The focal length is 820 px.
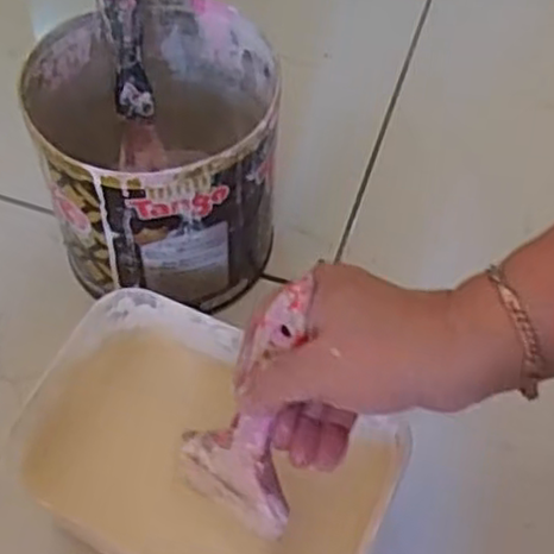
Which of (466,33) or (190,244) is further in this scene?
(466,33)

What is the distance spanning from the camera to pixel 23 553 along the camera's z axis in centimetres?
48.3

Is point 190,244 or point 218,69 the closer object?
point 190,244

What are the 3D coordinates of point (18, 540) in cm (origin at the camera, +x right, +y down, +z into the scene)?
(-15.5, 15.8, 48.6)

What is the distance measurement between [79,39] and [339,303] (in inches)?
10.37

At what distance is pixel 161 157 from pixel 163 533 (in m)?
0.241

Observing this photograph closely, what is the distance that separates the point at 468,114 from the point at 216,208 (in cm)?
29.9

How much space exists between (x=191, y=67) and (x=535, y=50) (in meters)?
0.324

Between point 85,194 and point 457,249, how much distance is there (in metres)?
0.340

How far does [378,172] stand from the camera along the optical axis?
680 mm

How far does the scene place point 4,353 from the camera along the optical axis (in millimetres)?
541

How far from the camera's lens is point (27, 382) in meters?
0.529

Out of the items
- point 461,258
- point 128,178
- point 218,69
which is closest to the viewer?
point 128,178

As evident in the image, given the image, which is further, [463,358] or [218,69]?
[218,69]

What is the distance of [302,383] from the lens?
36.6cm

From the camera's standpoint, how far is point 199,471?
447 millimetres

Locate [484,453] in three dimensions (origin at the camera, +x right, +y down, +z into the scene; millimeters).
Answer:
(131, 112, 524)

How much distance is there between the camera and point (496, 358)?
0.342 meters

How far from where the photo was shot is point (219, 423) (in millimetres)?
491

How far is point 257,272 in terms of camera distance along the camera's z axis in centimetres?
57.0

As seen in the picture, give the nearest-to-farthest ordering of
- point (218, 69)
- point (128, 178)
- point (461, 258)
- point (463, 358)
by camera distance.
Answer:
point (463, 358) < point (128, 178) < point (218, 69) < point (461, 258)

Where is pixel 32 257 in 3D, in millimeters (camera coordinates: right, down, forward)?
(-175, -14, 581)

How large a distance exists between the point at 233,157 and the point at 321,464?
0.169 meters
